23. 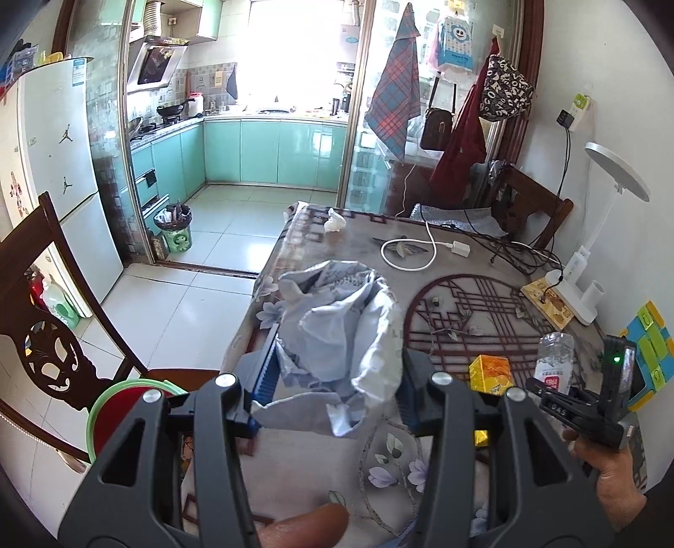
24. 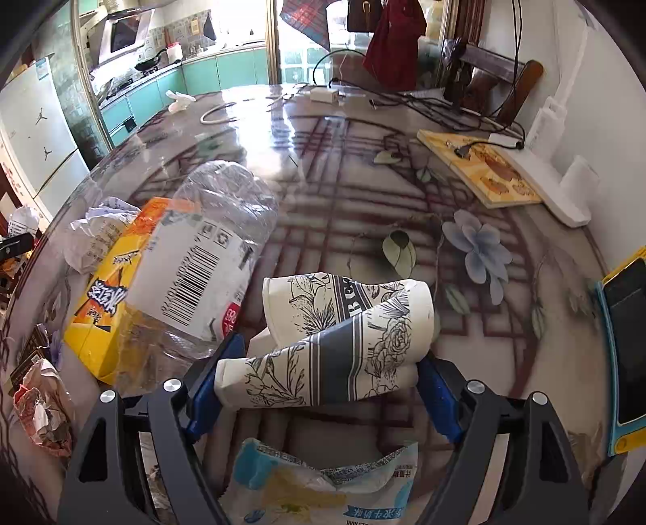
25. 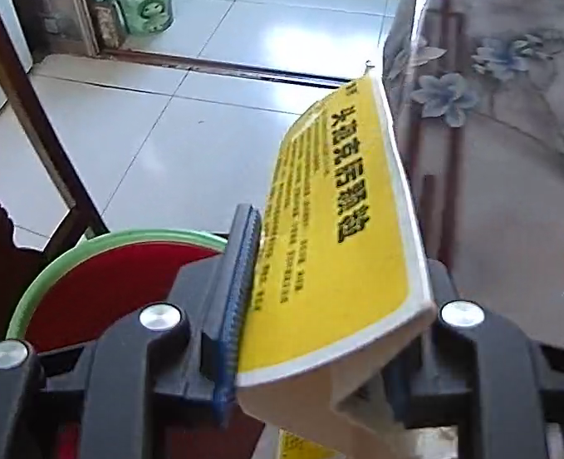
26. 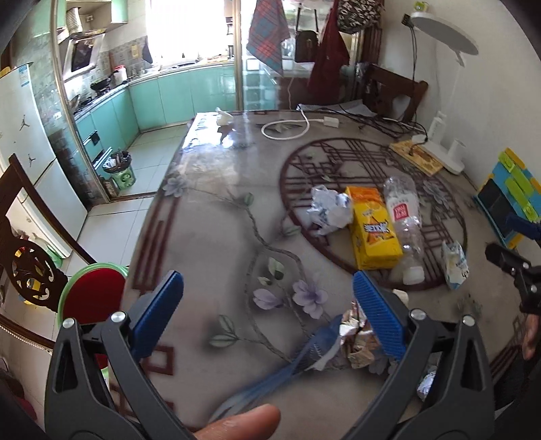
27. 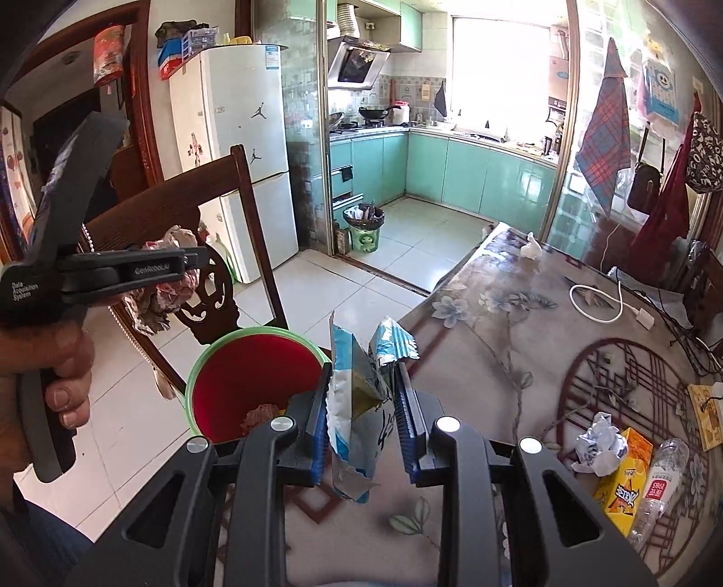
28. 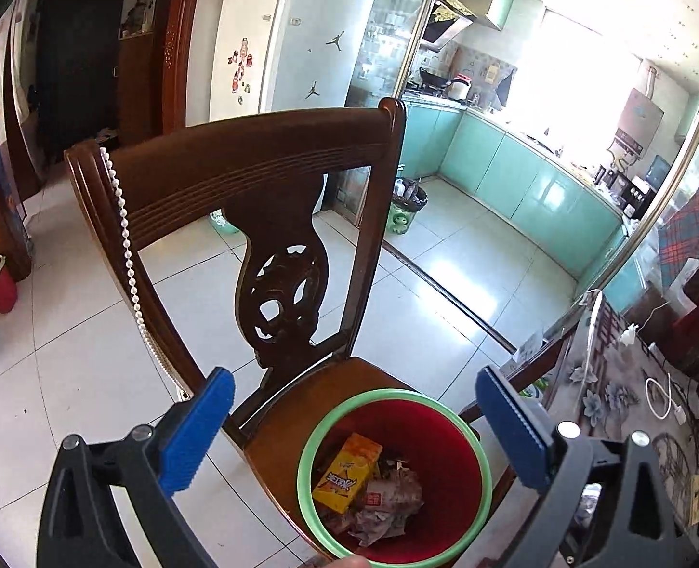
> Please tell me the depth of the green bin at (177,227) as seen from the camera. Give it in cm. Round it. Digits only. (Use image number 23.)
149
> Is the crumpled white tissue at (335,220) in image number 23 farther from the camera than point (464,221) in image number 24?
yep
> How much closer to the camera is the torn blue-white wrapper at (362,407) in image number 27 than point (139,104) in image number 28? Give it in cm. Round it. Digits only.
161
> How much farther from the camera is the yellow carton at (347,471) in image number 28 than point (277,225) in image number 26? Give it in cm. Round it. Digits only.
8
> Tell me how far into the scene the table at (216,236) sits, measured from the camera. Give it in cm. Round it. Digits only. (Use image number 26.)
29
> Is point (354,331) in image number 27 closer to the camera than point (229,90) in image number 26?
yep
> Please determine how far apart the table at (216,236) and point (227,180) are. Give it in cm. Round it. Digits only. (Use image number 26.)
13
